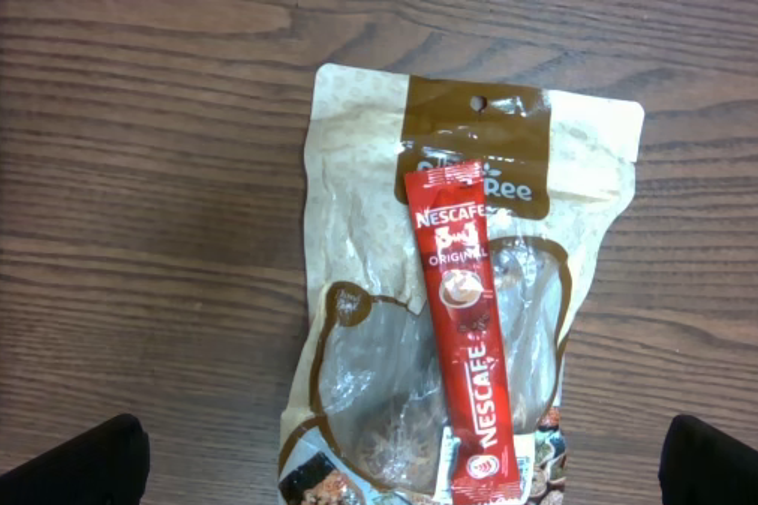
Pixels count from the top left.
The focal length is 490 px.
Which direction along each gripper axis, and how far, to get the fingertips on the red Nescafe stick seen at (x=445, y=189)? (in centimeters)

right 2.1 centimeters, up 1.3 centimeters, forward 12.9 centimeters

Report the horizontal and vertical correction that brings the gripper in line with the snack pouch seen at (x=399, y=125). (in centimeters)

right 0.2 centimeters, up 3.5 centimeters

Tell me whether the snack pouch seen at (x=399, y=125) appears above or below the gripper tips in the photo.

above

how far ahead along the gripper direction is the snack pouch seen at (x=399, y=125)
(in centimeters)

15.4 centimeters

